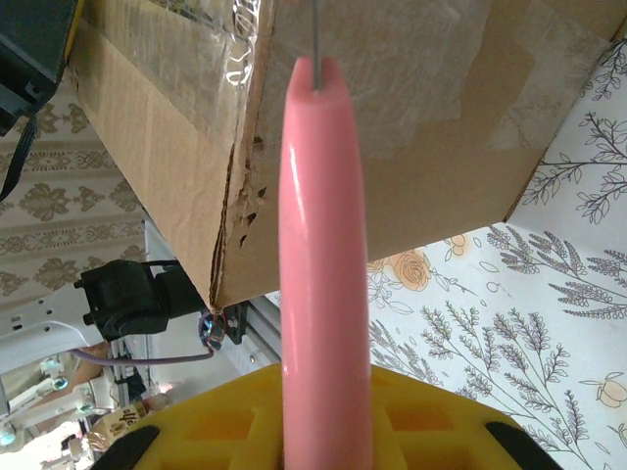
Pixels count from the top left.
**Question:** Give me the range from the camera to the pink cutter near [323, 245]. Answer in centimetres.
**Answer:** 5.0

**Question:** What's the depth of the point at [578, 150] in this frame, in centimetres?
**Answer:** 16.9

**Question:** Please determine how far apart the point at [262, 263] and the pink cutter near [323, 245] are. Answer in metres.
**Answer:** 0.057

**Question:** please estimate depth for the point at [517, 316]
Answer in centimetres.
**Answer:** 20.4

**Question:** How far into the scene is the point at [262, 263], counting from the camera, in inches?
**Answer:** 4.1

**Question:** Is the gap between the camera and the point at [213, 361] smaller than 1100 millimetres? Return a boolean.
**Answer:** True

